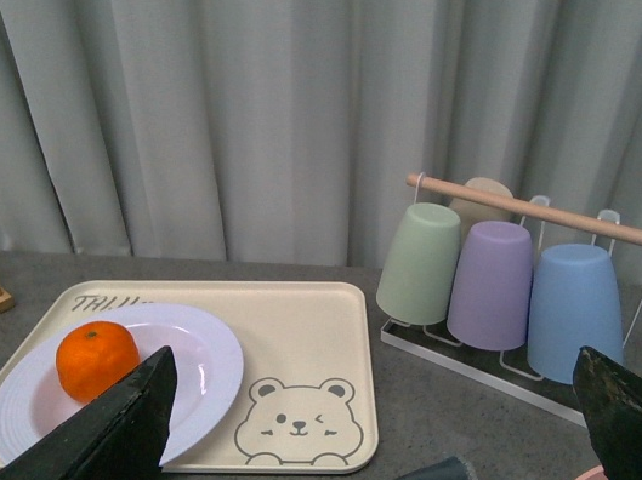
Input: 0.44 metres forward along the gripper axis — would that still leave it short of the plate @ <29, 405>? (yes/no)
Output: No.
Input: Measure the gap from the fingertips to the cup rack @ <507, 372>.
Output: ~0.440 metres.
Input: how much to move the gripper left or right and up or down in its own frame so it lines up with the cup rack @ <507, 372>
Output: Right by 0.176 metres; down by 0.284 metres.
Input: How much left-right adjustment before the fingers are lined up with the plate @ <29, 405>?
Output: Left by 0.272 metres.
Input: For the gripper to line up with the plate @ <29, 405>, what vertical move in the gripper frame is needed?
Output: Down by 0.263 metres.
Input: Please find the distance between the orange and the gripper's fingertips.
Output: ~0.398 metres.
